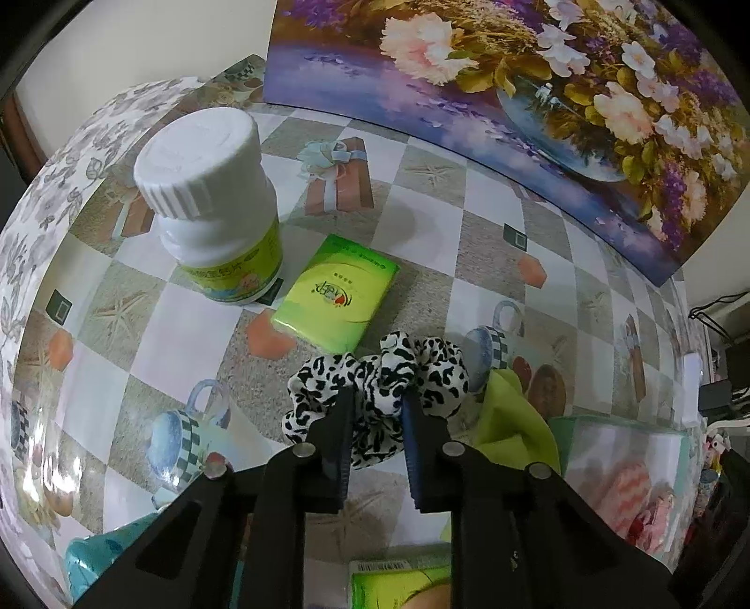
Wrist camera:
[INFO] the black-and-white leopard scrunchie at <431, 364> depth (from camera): 131 mm.
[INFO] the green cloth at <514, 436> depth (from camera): 135 mm.
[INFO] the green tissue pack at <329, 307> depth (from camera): 147 mm.
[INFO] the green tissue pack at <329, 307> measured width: 45 mm.
